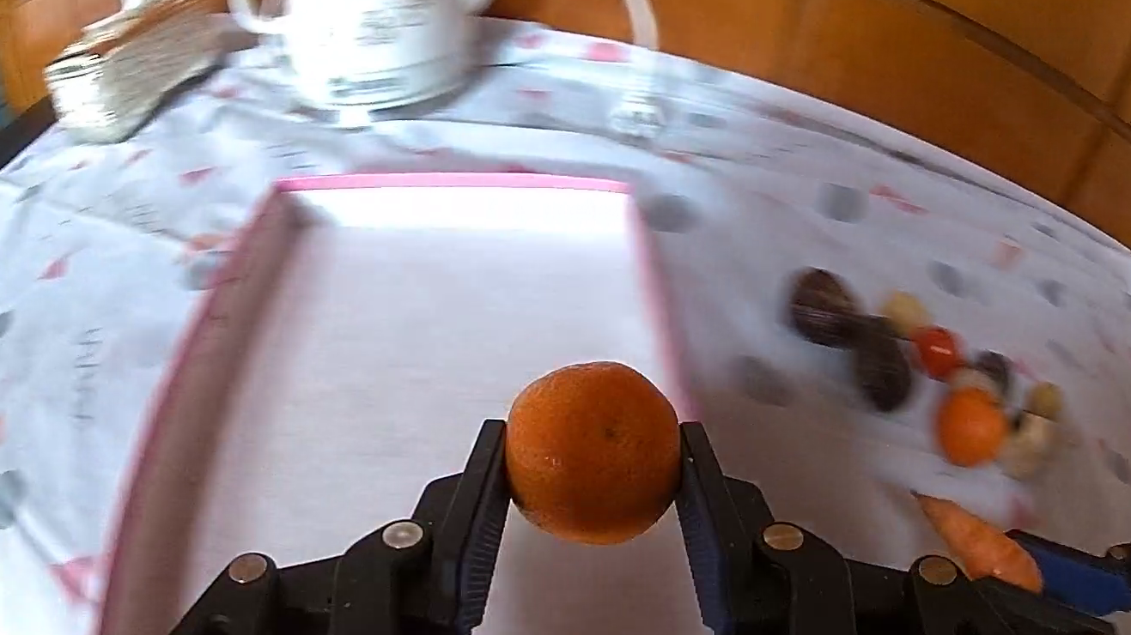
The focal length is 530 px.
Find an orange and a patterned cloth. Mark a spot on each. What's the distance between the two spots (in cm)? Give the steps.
Orange: pixel (592, 446), depth ≈ 9.9 cm
Patterned cloth: pixel (777, 167), depth ≈ 36.2 cm
Gap across the image ≈ 18.4 cm
Depth gap = 36.2 - 9.9 = 26.3 cm
Straight-line distance = √(gap across the image² + depth gap²) = √(18.4² + 26.3²) = 32.1 cm
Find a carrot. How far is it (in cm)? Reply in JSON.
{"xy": [982, 551], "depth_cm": 12.1}
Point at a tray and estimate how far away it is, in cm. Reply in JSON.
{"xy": [377, 314], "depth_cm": 22.1}
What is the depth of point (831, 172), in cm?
38.0
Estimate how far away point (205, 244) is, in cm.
24.2
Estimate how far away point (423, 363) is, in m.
0.205
